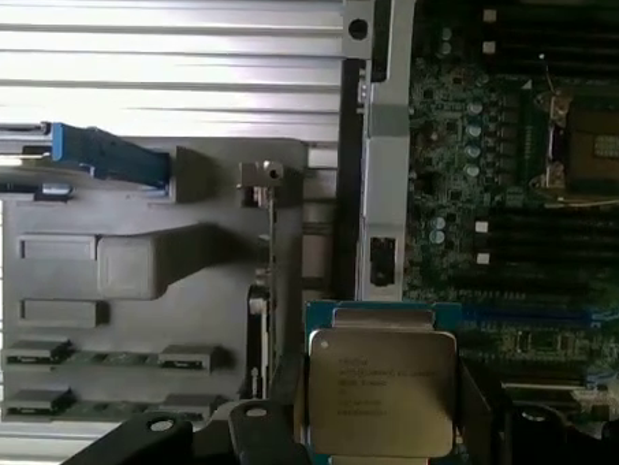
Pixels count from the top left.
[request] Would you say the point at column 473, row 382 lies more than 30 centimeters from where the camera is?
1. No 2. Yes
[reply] 1
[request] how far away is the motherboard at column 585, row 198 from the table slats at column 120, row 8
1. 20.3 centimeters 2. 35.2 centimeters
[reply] 2
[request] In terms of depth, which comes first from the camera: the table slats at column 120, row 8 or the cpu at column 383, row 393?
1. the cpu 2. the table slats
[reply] 1
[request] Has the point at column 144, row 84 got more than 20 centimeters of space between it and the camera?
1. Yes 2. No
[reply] 1
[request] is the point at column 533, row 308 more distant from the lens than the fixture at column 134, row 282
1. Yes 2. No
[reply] 1
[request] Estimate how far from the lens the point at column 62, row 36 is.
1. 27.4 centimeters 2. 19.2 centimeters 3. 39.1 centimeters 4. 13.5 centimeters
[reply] 3
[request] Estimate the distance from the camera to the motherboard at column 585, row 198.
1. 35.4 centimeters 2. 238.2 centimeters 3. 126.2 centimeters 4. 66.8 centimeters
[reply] 1
